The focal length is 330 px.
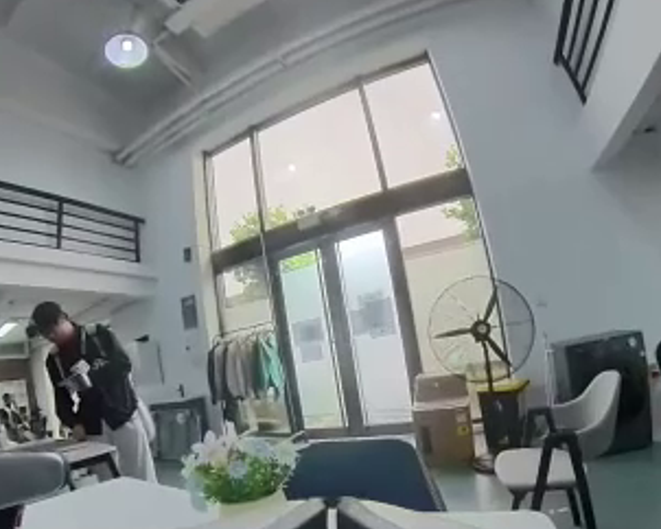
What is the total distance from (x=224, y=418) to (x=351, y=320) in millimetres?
2061

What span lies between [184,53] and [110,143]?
1.826 metres

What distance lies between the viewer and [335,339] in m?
3.805

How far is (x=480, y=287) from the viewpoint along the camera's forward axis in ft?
9.374

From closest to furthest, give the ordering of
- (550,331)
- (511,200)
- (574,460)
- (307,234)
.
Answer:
(574,460)
(550,331)
(511,200)
(307,234)

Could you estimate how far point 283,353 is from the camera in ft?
13.026

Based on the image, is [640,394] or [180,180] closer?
[640,394]

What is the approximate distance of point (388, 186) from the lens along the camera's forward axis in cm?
392.5

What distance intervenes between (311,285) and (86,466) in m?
3.133

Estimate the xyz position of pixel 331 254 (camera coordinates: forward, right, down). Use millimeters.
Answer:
(4067, 13, -123)

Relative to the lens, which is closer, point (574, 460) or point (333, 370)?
point (574, 460)

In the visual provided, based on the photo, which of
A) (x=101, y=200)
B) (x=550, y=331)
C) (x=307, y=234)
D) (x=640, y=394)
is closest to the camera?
(x=640, y=394)

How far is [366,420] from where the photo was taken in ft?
11.300

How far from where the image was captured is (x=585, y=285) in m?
2.566

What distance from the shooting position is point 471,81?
344.4 centimetres

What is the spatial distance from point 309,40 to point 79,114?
3635 millimetres

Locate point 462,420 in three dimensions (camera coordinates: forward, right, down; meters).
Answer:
(2.318, 1.074, 1.215)

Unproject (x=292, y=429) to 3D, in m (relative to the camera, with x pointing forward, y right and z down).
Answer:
(3.693, -0.486, 2.011)

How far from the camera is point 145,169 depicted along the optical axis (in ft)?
18.064

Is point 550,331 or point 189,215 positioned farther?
point 189,215

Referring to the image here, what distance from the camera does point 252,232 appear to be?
460.1cm

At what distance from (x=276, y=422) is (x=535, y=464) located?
11.395 ft

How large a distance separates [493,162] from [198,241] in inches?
151.03
